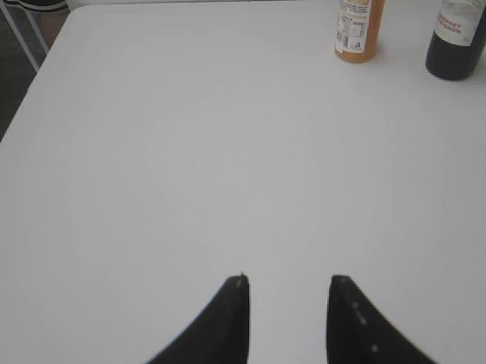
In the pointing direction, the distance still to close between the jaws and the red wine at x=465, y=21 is 38.5 cm.
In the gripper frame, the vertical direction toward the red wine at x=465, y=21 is up.
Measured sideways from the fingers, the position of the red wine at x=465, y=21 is 18.9 cm right.
